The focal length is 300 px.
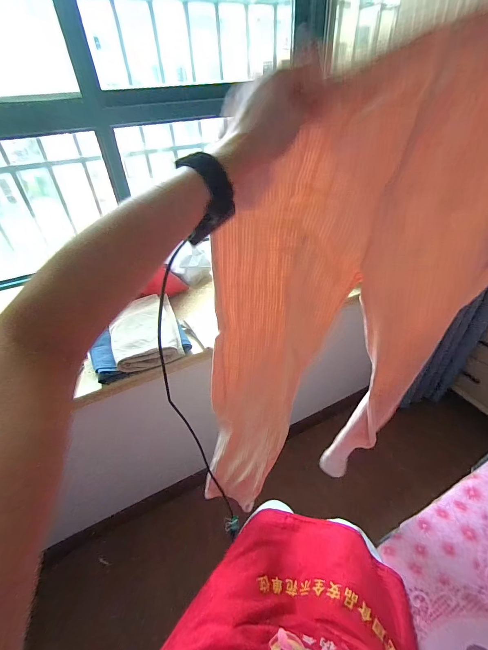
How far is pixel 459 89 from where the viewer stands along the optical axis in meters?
0.268

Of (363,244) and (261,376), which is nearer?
(363,244)

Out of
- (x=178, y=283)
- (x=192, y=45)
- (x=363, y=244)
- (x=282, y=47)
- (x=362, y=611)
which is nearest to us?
(x=363, y=244)

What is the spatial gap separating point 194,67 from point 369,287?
121.8 centimetres

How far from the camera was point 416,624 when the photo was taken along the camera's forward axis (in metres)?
0.520

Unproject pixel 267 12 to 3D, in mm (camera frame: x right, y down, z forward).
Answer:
(89, -1208, 1158)

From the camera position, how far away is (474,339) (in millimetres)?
1207

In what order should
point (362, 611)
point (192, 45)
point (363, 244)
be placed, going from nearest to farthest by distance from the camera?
point (363, 244)
point (362, 611)
point (192, 45)

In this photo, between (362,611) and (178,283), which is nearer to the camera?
(362,611)

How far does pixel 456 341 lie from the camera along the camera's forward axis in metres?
1.216

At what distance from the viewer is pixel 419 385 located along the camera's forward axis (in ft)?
4.276

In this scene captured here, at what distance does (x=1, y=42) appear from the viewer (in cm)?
121.9

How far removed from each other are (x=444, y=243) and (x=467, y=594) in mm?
627

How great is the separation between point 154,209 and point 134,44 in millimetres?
1194

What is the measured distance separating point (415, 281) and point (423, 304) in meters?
0.037

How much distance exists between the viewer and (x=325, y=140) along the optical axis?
0.354 metres

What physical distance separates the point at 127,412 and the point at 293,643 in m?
0.556

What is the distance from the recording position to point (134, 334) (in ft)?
2.570

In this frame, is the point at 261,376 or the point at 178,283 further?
the point at 178,283

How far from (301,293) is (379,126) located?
0.777ft

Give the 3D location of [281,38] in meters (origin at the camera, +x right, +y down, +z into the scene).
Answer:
(0.155, -1.185, 1.241)

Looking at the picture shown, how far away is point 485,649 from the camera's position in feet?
1.595

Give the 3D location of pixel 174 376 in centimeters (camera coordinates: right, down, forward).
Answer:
(-18.1, 13.6, 78.7)
